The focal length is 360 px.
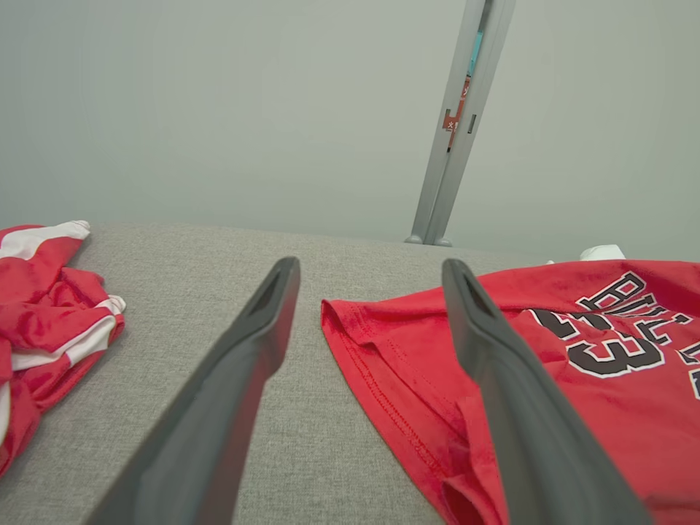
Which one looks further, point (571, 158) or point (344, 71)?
point (571, 158)

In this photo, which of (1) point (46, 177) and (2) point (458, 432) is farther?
(1) point (46, 177)

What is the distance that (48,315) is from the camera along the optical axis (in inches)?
8.95

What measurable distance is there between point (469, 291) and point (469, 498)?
0.414 ft

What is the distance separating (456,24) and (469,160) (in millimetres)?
234

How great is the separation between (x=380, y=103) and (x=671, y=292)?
1.632 feet

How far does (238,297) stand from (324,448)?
5.72 inches

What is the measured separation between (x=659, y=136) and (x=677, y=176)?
0.369ft

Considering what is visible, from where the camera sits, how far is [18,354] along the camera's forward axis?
209 mm

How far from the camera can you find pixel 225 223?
2.372ft

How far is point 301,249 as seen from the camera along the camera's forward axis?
388 millimetres

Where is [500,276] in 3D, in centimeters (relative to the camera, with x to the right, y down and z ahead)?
(14.4, 1.3, 33.9)

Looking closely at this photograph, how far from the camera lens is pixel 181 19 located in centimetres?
54.0

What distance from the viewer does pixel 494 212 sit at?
0.744 meters

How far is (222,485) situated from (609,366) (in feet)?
0.978

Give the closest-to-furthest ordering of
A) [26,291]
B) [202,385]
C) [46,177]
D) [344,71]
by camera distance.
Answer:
[202,385]
[26,291]
[344,71]
[46,177]

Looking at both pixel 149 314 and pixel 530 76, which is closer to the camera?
pixel 149 314

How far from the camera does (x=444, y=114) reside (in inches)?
25.05

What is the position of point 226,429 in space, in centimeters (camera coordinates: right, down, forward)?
(-2.2, 2.9, 6.3)

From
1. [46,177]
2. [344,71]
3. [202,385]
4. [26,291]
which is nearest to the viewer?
[202,385]

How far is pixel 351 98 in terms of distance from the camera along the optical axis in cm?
61.4

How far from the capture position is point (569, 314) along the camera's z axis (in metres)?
0.321

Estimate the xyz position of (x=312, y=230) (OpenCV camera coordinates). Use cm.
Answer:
(-7.8, -6.9, 74.4)
